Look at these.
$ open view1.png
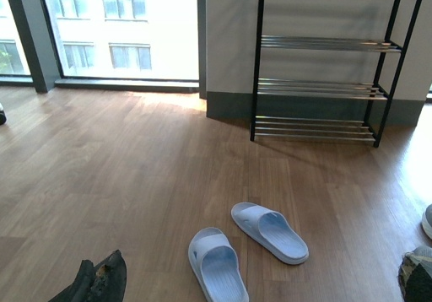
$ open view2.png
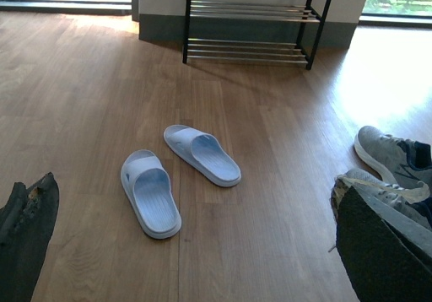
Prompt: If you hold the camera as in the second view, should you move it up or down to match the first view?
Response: up

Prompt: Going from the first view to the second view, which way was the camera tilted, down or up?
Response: down

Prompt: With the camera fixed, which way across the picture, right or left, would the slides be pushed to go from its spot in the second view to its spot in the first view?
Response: right

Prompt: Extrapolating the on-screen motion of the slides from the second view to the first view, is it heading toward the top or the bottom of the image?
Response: the bottom

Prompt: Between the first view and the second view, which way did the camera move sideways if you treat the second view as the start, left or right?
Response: left

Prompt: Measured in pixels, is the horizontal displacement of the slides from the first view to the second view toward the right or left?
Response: left

